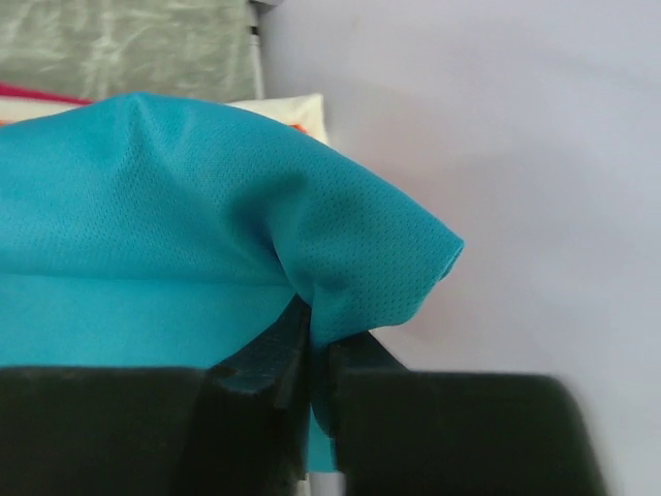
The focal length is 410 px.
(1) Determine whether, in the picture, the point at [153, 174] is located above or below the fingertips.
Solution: above
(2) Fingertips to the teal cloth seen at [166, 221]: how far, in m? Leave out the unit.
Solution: 0.059
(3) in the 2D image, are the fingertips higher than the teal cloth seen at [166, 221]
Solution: no
